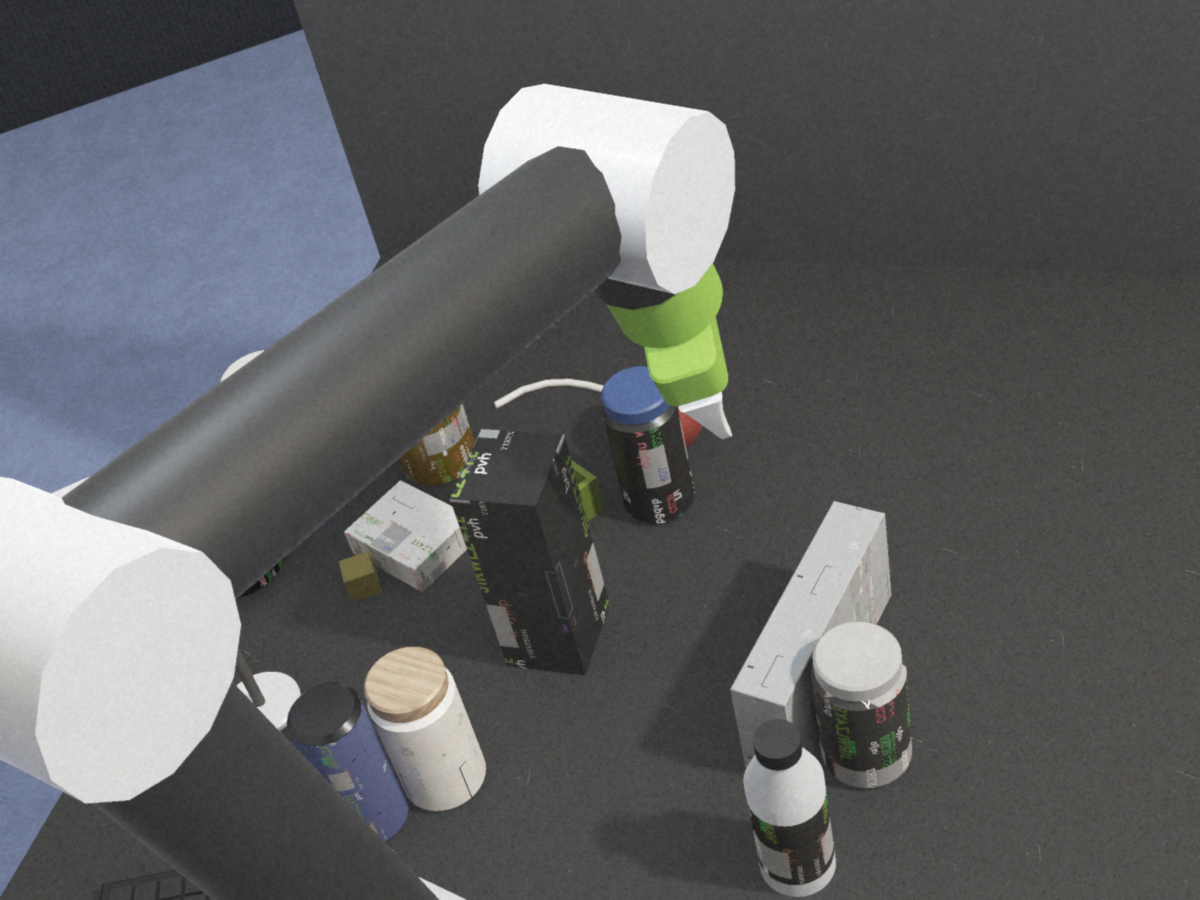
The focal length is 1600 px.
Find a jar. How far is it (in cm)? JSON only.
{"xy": [424, 728], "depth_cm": 110.7}
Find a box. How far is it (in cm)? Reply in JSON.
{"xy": [806, 613], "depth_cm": 113.0}
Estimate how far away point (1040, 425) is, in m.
1.354
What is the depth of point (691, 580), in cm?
129.8
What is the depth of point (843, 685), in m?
1.053
